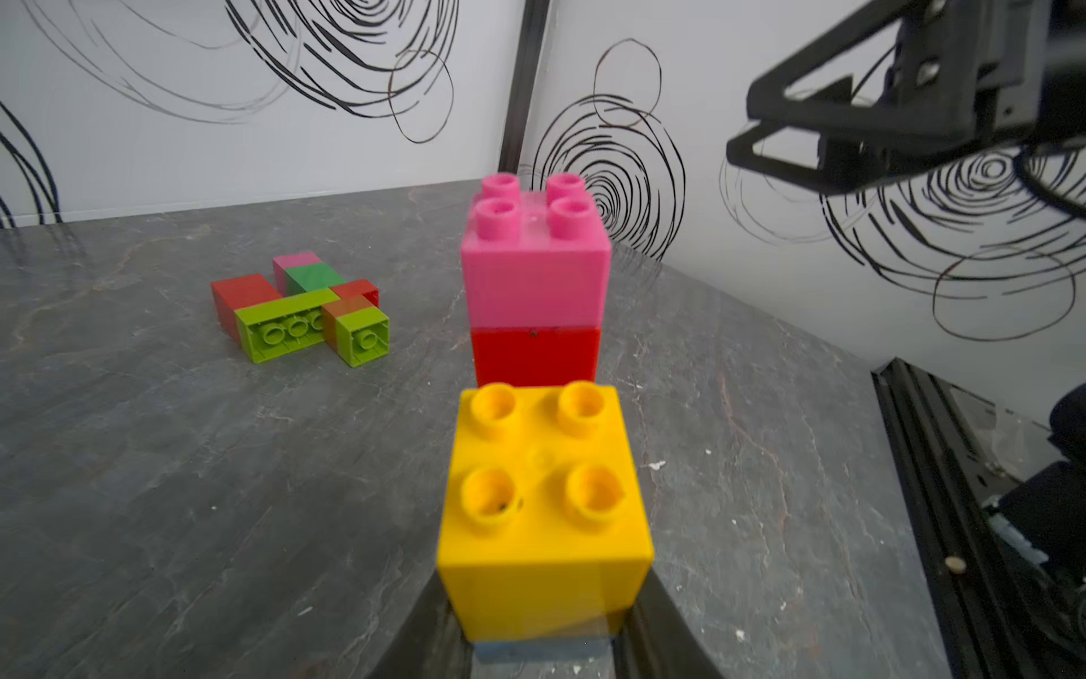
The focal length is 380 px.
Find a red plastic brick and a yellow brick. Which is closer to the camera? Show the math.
Red plastic brick: at (522, 357), depth ≈ 9.7 cm
Yellow brick: at (544, 543), depth ≈ 6.0 cm
Depths: 6.0 < 9.7
Answer: yellow brick
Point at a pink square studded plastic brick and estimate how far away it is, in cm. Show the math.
Pixel: (533, 246)
Edge pixels: (461, 252), (611, 250)
Span in the image = √((611 - 461)² + (252 - 250)²) = 150 px
Actual span ≈ 3.1 cm
Distance from the camera = focal length · actual span / span in the image = 380 · 3.1 / 150 = 7.9 cm
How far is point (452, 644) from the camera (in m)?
0.07
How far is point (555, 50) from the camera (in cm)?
68.5
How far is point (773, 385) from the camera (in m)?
0.43
